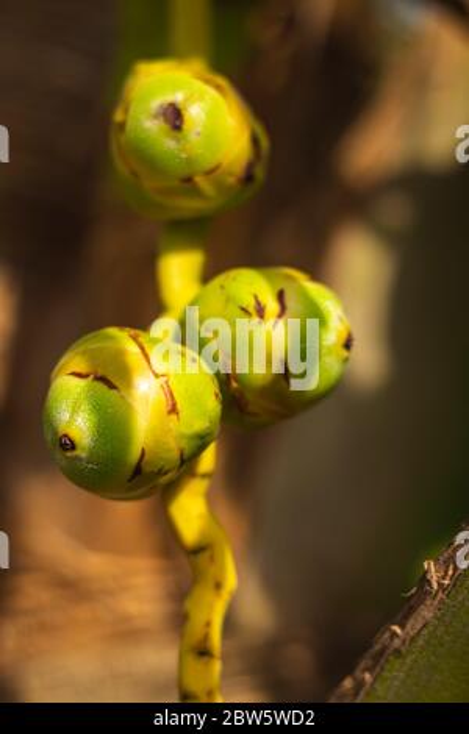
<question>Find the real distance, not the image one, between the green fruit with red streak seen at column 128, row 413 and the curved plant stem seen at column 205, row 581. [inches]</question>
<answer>~1.8 inches</answer>
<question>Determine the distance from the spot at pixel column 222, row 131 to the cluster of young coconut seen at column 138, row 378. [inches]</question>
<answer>~2.4 inches</answer>
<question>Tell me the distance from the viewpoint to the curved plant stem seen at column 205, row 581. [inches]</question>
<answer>~12.8 inches</answer>
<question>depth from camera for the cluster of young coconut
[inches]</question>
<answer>~11.7 inches</answer>
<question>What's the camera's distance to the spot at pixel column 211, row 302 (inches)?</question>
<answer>~12.6 inches</answer>
